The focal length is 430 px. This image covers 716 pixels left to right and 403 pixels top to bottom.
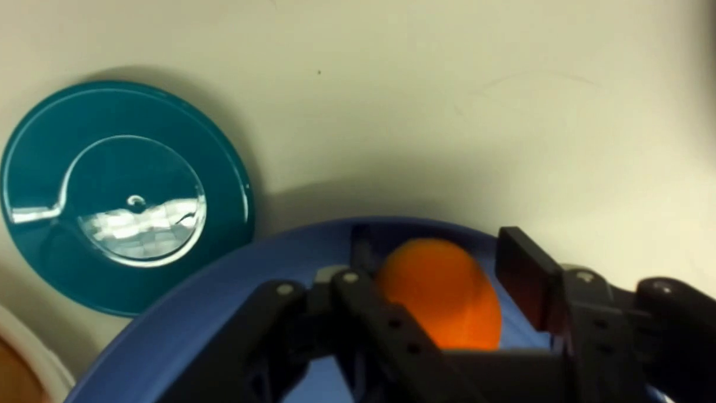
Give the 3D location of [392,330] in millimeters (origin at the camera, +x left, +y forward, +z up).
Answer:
(-8, 94, -28)

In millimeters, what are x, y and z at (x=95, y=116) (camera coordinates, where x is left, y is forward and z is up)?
(104, 170, 34)

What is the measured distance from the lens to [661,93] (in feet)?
0.61

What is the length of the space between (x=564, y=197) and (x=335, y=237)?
10.4 cm

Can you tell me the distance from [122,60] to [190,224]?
0.07m

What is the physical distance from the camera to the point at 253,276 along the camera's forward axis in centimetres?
17.5

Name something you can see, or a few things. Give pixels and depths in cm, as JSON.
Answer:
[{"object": "white-rimmed dish", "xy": [33, 351], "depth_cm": 17.7}, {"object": "teal lid", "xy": [122, 180], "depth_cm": 17.9}]

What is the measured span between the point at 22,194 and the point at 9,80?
0.05 m

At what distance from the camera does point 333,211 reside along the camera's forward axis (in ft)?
0.62

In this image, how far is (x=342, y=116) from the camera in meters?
0.18

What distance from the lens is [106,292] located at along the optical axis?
0.606 feet

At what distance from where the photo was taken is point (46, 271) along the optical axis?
0.18 meters

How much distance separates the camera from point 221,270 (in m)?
0.17

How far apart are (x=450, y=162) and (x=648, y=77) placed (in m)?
0.09

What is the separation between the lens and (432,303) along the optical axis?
0.14m
